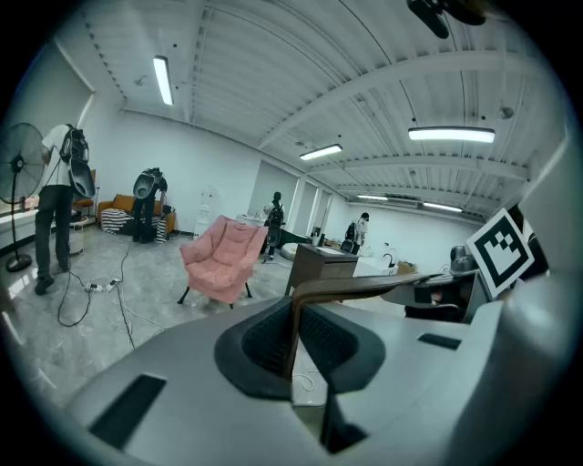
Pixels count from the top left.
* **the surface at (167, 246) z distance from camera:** 2.00 meters
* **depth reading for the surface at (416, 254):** 3.71 meters
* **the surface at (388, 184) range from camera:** 3.62 meters
